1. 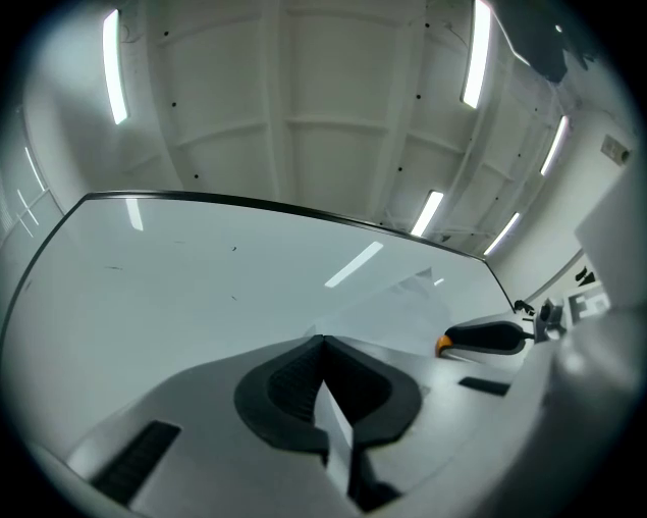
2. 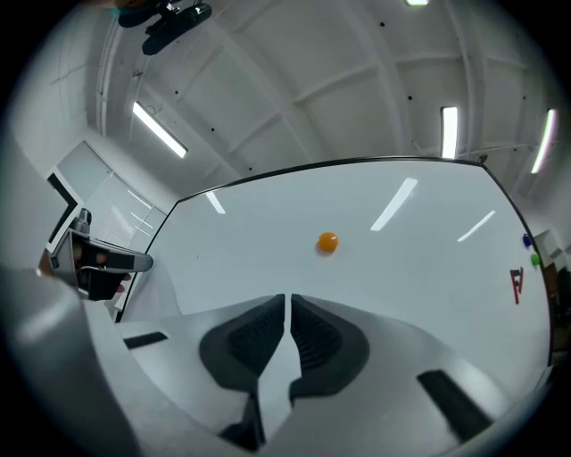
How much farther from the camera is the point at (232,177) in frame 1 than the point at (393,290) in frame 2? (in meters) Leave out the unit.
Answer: 1.96
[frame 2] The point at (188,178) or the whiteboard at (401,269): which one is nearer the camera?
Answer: whiteboard at (401,269)
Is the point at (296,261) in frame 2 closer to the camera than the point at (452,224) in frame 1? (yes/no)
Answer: yes
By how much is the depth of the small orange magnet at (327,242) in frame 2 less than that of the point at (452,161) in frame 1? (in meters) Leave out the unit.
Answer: 1.72
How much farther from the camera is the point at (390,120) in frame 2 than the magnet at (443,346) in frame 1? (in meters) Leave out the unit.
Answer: 1.38
